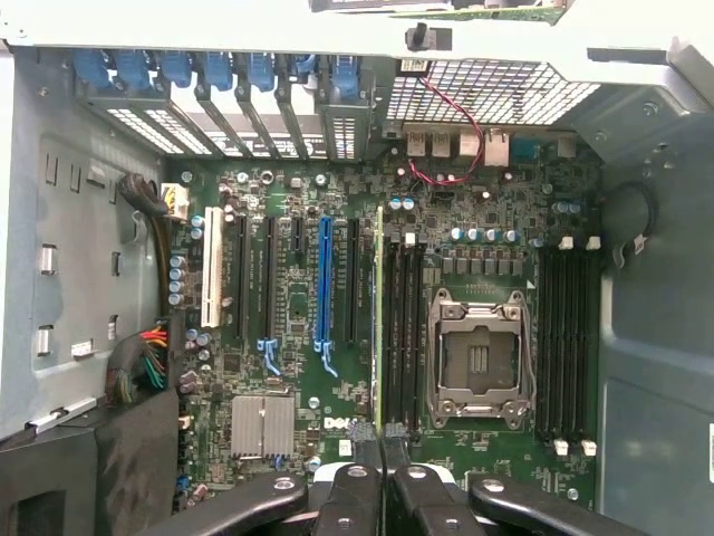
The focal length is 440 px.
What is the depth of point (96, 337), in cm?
24.7
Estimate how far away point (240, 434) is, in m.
0.31
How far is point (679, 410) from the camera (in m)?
0.25
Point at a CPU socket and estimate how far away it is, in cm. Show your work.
Position in the image: (480, 365)
Edges: (480, 416), (481, 302)
Apparent size = √((481 − 480)² + (416 − 302)²) = 114 px
Real size ≈ 8.3 cm
Depth = focal length × real size ÷ apparent size = 440 × 8.3 ÷ 114 = 32.0 cm
